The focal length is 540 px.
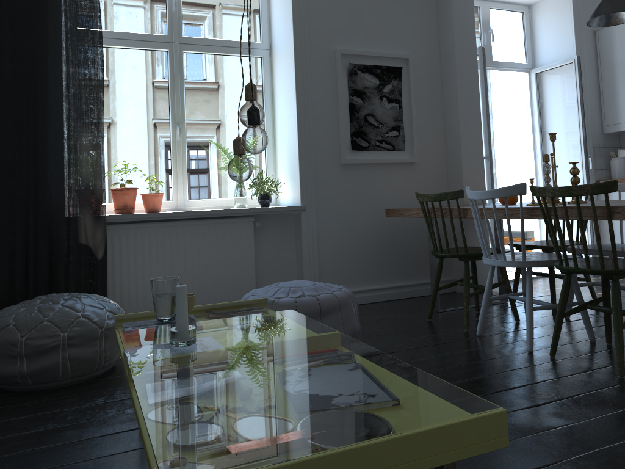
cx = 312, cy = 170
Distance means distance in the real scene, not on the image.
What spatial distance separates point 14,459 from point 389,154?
318 centimetres

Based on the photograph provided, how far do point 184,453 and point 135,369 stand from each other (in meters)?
1.83

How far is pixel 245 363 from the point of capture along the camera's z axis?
324 inches

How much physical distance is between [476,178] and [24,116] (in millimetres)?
3289

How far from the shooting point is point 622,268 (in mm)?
2341

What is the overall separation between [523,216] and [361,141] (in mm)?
1696

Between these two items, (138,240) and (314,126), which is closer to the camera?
(138,240)

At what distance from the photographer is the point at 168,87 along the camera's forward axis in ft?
13.6

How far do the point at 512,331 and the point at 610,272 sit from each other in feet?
3.01

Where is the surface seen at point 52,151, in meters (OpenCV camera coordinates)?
(-1.55, -0.12, 3.21)

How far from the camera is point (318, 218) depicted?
13.2 ft

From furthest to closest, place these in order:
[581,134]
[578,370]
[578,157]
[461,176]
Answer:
[578,157], [581,134], [461,176], [578,370]

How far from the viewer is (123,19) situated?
13.3 feet

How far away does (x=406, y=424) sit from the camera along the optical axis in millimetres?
8189

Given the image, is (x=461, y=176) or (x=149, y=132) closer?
(x=149, y=132)

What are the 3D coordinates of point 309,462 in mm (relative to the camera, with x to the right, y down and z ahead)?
(-4, 445, 819)

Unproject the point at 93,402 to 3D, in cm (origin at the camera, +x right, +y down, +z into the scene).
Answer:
(-91, 96, 224)

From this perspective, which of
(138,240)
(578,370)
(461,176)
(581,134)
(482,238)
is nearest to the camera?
(578,370)

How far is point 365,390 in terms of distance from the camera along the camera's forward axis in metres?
8.10

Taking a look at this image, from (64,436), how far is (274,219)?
2250 millimetres

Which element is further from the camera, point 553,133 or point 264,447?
point 264,447

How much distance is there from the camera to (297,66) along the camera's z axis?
4.01 metres

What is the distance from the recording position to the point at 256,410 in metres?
8.72
